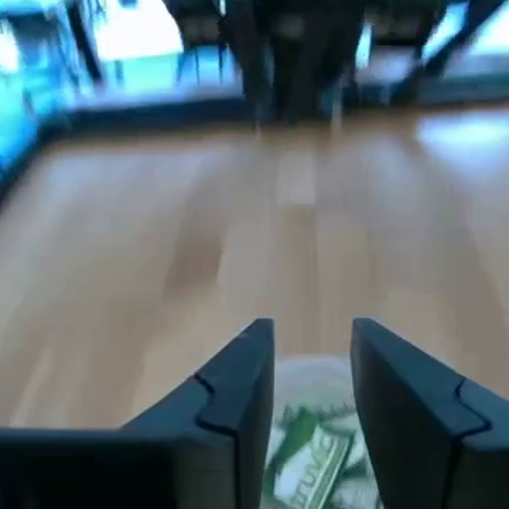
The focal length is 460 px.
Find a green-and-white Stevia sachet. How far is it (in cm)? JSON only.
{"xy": [303, 471], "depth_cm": 24.5}
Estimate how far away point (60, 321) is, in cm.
40.5
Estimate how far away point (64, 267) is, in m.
0.457
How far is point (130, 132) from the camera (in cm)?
65.2
